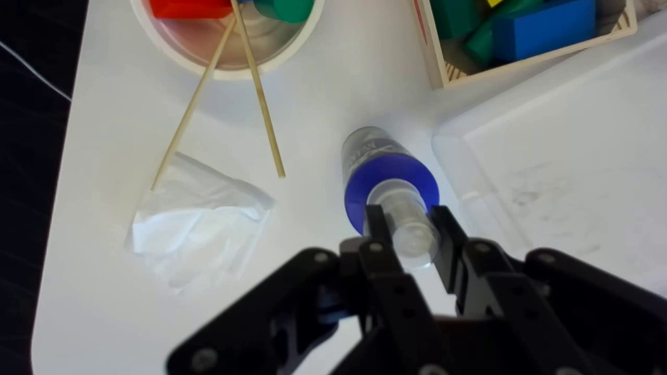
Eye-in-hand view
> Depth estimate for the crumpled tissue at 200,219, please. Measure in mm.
Around 363 mm.
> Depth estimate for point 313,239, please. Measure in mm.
Around 375 mm.
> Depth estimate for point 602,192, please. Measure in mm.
Around 335 mm.
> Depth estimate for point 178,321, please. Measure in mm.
Around 410 mm.
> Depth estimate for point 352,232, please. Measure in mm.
Around 370 mm.
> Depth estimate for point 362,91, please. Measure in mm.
Around 340 mm.
